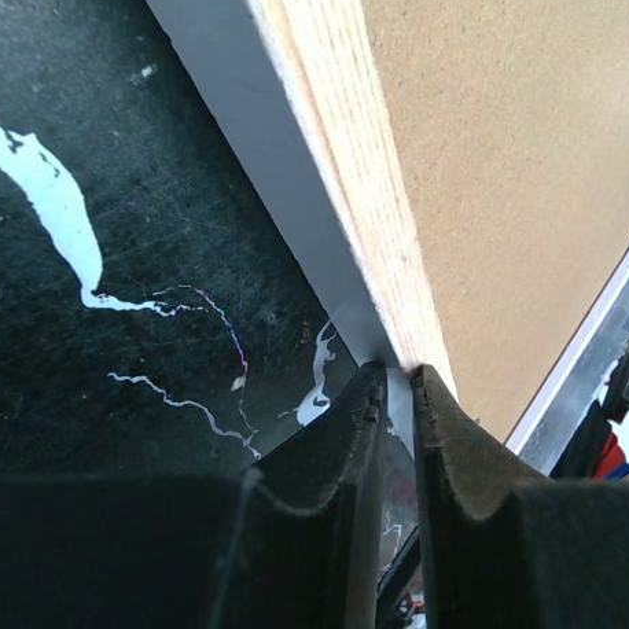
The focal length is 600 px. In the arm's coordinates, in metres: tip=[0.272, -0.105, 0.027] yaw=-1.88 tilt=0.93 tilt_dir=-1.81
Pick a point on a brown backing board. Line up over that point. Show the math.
Brown backing board: pixel (547, 66)
Going straight down, the gripper lands at: (355, 351)
Gap right in the image ≈ 0.082 m
Gap up in the image ≈ 0.046 m
Image right, in the arm's axes = (cos(yaw), sin(yaw)) = (cos(-1.88), sin(-1.88)) = (-0.304, -0.953)
Image up, in the arm's axes = (-sin(yaw), cos(yaw)) = (0.953, -0.304)
Move = gap right * image right + gap up * image up = 0.082 * (-0.304, -0.953) + 0.046 * (0.953, -0.304) = (0.019, -0.092) m
Target = tip + move = (0.272, -0.105) + (0.019, -0.092) = (0.291, -0.197) m
Length of the move = sqrt(0.019^2 + (-0.092)^2) = 0.094 m
Lined up to begin with (within 0.02 m)? 0.094 >= 0.02, so no
